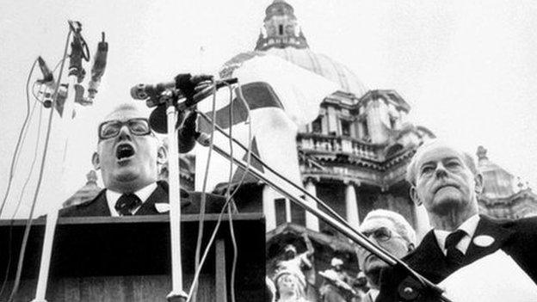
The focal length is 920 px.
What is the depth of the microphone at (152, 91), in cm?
414.8
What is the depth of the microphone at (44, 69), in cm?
485.2
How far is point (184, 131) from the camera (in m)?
4.223
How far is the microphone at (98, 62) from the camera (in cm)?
474.2
